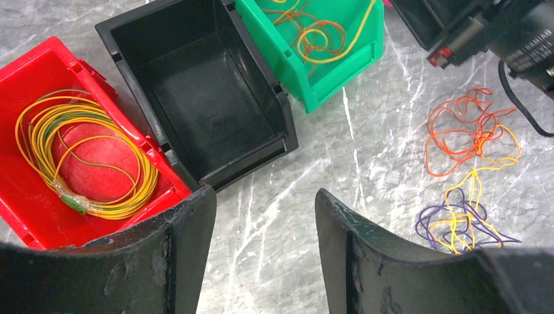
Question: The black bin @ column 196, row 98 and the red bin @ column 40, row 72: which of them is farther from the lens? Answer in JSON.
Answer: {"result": "black bin"}

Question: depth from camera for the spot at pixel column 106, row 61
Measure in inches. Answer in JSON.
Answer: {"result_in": 12.4}

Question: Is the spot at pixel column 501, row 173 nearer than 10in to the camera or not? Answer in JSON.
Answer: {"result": false}

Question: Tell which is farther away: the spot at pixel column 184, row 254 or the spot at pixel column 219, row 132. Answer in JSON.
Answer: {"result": "spot at pixel column 219, row 132"}

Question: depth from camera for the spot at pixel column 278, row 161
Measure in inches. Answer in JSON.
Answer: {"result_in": 13.2}

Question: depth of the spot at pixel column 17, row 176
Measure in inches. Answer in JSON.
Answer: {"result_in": 10.1}

